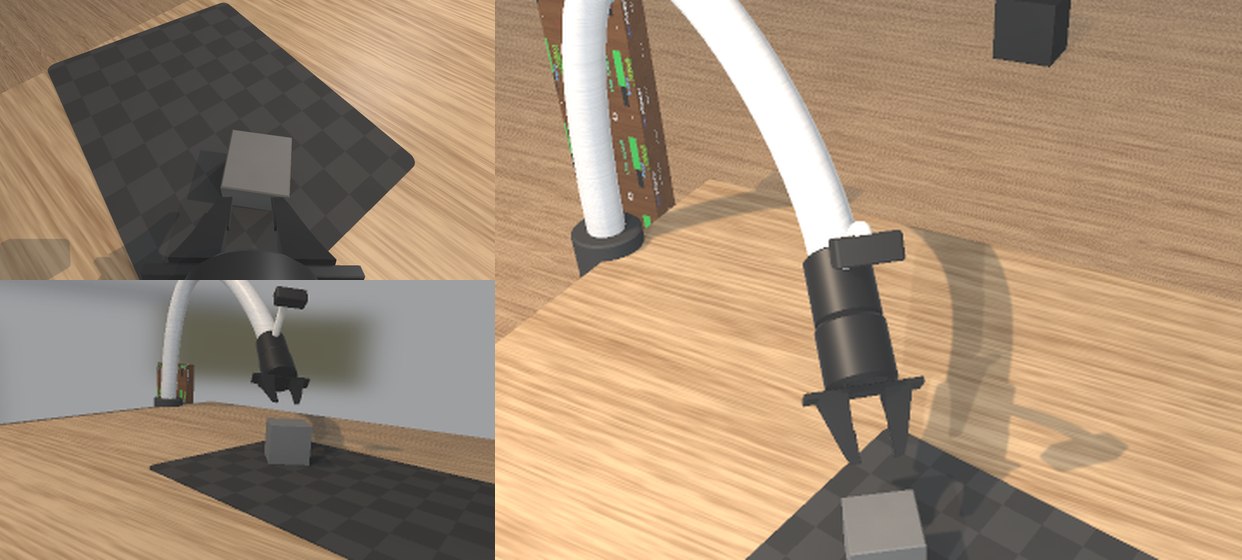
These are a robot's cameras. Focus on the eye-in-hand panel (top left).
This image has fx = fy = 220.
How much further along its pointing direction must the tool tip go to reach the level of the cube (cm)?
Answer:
4.1cm in the pointing direction.
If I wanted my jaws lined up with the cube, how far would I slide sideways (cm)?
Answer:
Roughly 0.5cm to the right for the cube.
